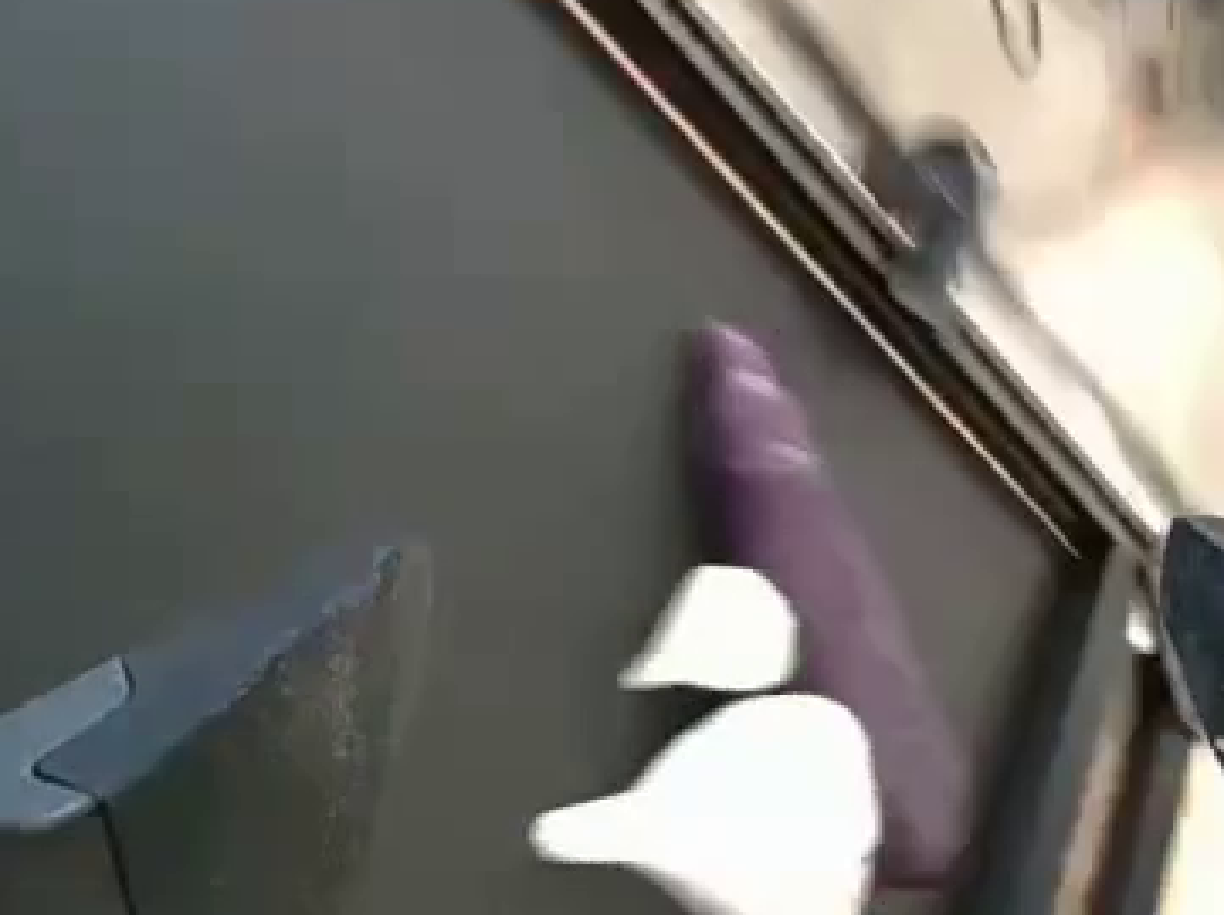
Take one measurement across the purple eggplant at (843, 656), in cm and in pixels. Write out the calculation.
Real size ≈ 18.0 cm
Endpoints: (695, 355), (951, 875)
Apparent size = √((951 - 695)² + (875 - 355)²) = 580 px
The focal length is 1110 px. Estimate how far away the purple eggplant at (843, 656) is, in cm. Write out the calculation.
Distance from the camera = focal length · real size / apparent size = 1110 · 18.0 / 580 = 34.4 cm
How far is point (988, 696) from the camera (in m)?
0.384
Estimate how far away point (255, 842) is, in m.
0.074
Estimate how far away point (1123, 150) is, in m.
2.232
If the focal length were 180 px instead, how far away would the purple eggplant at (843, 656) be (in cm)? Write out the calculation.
Distance from the camera = focal length · real size / apparent size = 180 · 18.0 / 580 = 5.6 cm
